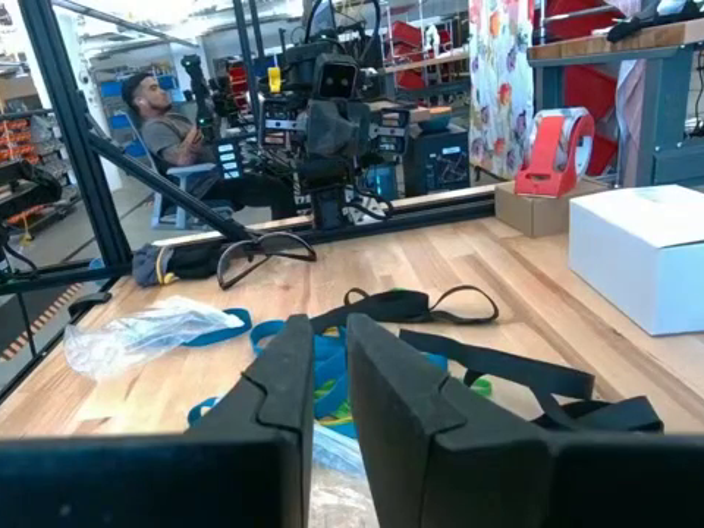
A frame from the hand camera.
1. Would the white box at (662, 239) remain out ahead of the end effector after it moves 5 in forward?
Yes.
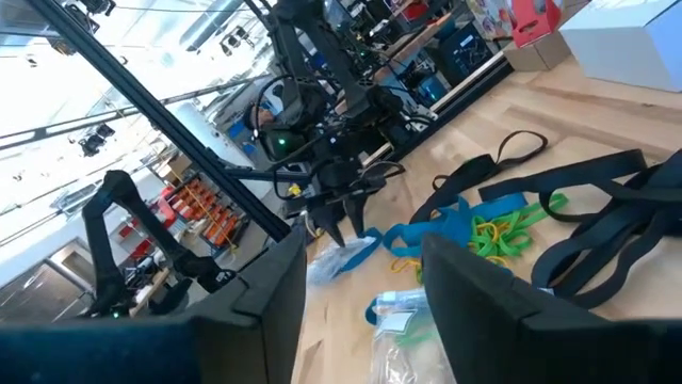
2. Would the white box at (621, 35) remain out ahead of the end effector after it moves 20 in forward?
No.
